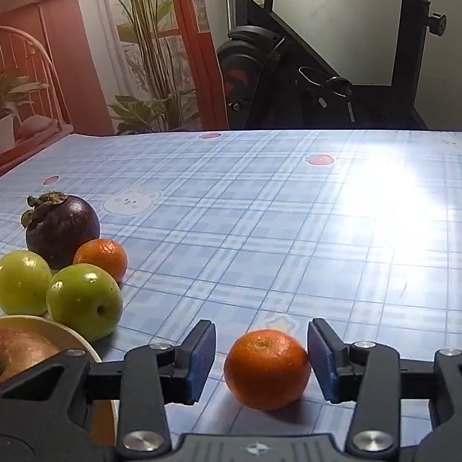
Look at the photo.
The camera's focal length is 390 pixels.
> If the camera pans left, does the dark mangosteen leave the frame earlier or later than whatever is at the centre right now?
later
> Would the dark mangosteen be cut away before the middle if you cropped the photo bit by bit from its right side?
no
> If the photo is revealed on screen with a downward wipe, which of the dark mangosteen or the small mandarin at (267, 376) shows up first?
the dark mangosteen
